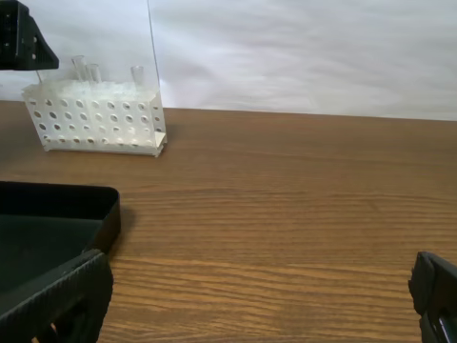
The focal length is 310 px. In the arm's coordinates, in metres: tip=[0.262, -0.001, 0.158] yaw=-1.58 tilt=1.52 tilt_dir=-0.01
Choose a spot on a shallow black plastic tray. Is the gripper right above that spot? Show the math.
Shallow black plastic tray: at (29, 224)
Where the gripper would land: below the image
Offset right in the image: about -0.252 m
Offset up in the image: about 0.190 m
Image right, in the arm's axes = (cos(yaw), sin(yaw)) = (cos(-1.58), sin(-1.58)) = (-0.009, -1.000)
Image up, in the arm's axes = (-sin(yaw), cos(yaw)) = (1.000, -0.009)
Move = offset right * image right + offset up * image up = -0.252 * (-0.009, -1.000) + 0.190 * (1.000, -0.009) = (0.192, 0.250) m
New position = tip + move = (0.262, -0.001) + (0.192, 0.250) = (0.454, 0.249) m
Length of the move = sqrt(0.192^2 + 0.250^2) = 0.315 m
Lined up (within 0.02 m)? 0.315 >= 0.02, so no
